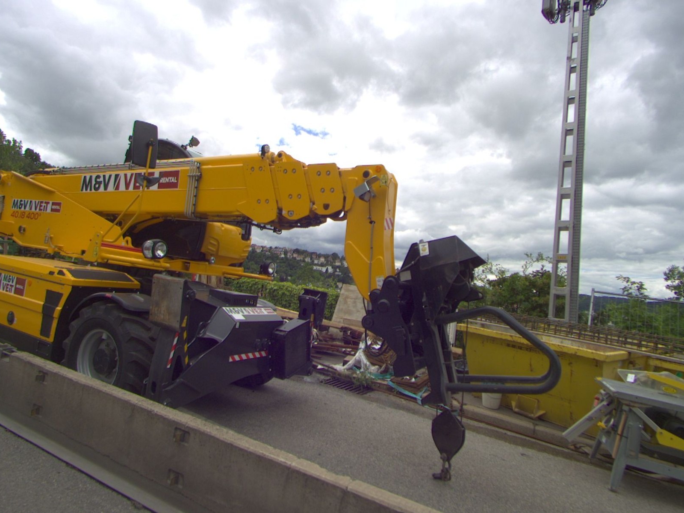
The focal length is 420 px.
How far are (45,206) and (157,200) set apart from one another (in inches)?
82.5

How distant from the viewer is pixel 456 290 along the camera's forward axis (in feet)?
11.0

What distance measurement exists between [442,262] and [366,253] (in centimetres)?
73

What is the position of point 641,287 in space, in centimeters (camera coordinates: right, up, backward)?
(547, -56, -800)

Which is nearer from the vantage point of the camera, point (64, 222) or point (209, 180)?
point (209, 180)

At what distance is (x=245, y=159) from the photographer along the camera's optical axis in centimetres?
450

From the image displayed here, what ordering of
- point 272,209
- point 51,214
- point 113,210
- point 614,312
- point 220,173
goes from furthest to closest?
point 614,312, point 51,214, point 113,210, point 220,173, point 272,209

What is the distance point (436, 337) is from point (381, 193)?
4.20ft

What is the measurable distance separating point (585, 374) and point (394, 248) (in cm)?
290

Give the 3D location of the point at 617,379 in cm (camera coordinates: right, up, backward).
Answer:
(319, -137, -502)

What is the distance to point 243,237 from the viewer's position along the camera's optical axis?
5674 mm

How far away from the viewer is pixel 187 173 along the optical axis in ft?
15.4

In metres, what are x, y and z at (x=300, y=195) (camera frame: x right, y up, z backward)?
(-0.40, 0.56, -4.04)

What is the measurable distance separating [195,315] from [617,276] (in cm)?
750

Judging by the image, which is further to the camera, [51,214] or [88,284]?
[51,214]

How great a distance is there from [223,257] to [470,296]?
132 inches

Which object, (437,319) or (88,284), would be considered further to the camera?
(88,284)

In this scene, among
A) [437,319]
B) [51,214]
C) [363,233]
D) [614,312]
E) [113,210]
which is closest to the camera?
[437,319]

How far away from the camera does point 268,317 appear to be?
448 cm

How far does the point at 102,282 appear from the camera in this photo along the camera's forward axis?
412cm

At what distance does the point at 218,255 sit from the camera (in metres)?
5.33

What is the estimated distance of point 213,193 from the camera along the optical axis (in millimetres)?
4485

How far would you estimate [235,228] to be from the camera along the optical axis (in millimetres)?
5494
